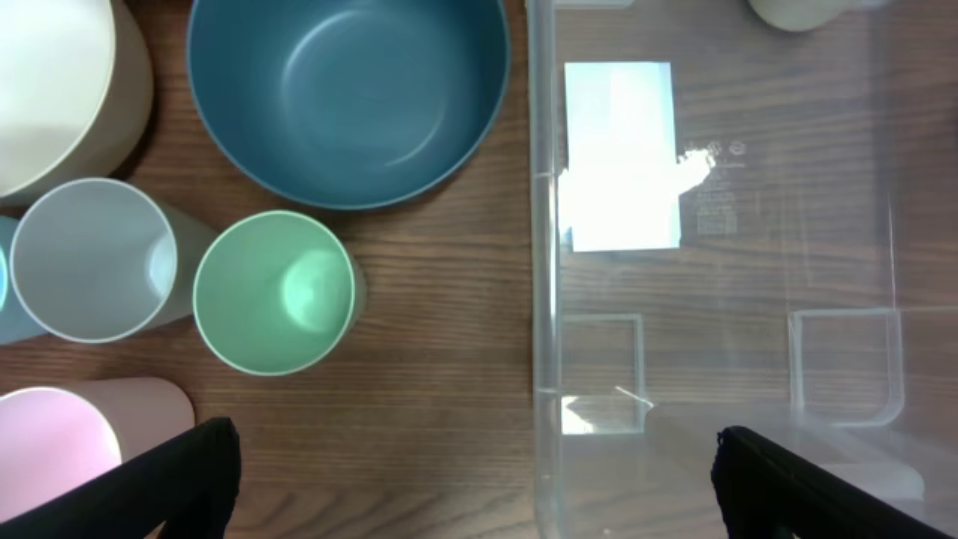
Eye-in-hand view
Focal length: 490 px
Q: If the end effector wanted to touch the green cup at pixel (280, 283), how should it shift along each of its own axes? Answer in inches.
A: left by 4.9, down by 2.7, forward by 7.7
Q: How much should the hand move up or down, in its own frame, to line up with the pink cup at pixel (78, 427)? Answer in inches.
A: down by 5.1
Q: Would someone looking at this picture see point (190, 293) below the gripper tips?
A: no
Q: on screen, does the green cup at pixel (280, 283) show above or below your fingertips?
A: above
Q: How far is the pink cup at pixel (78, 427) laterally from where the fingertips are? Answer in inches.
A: left by 9.1
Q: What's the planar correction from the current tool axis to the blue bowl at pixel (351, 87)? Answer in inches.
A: left by 3.3, up by 1.6
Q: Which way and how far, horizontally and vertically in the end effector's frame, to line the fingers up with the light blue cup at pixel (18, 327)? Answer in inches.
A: left by 9.0, down by 2.3
